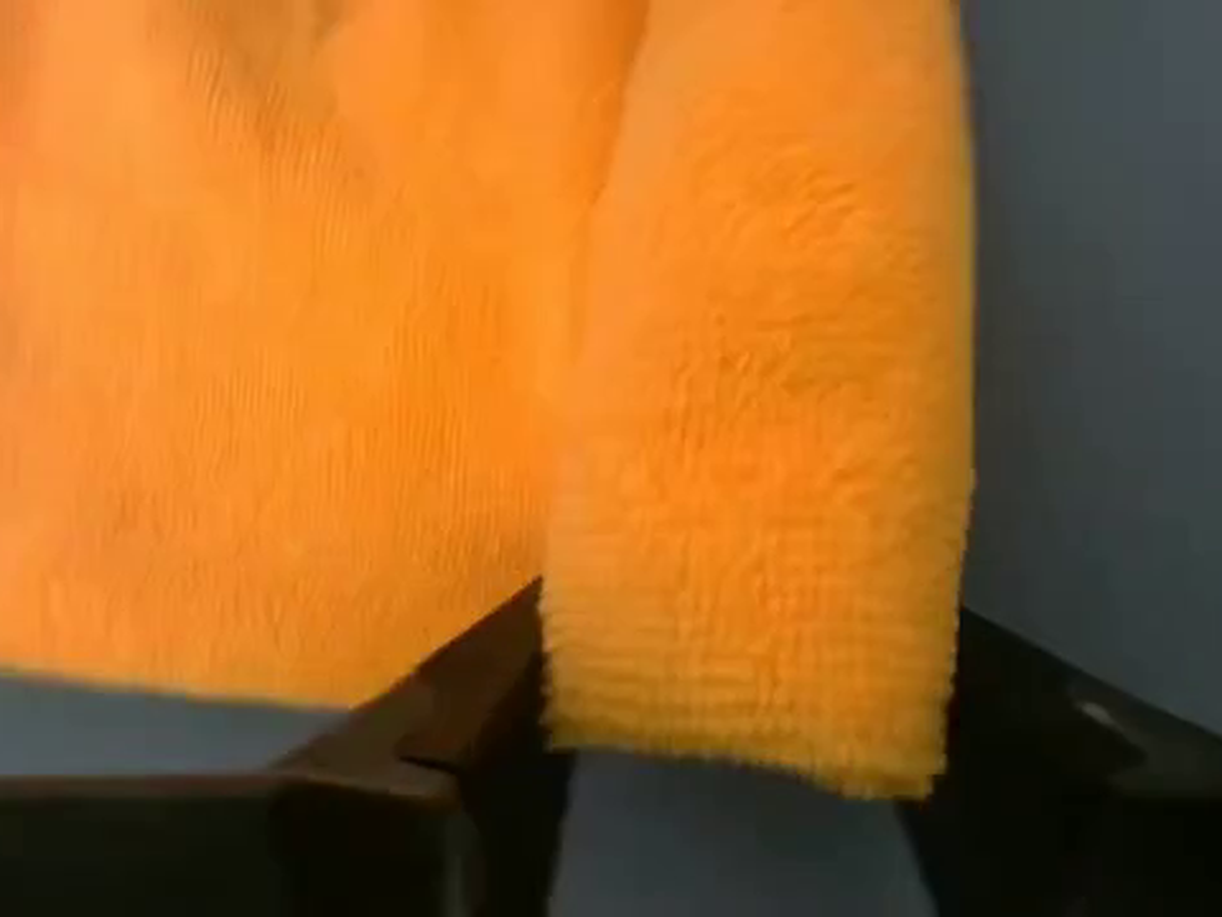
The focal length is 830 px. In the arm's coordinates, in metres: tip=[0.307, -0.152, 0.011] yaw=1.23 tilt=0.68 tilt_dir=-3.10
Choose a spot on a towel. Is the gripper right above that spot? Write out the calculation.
Towel: pixel (762, 510)
Where the gripper would land: (717, 610)
Offset right in the picture ≈ 0.011 m
Offset up in the picture ≈ 0.005 m
Picture right, in the arm's axes = (cos(yaw), sin(yaw)) = (cos(1.23), sin(1.23)) = (0.334, 0.942)
Picture up, in the arm's axes = (-sin(yaw), cos(yaw)) = (-0.942, 0.334)
Move = offset right × picture right + offset up × picture up = 0.011 × (0.334, 0.942) + 0.005 × (-0.942, 0.334) = (-0.001, 0.012) m
New position = tip + move = (0.307, -0.152) + (-0.001, 0.012) = (0.306, -0.140) m
Length of the move = √((-0.001)² + 0.012²) = 0.012 m
Lined up (within 0.02 m)? 0.012 < 0.02, so yes
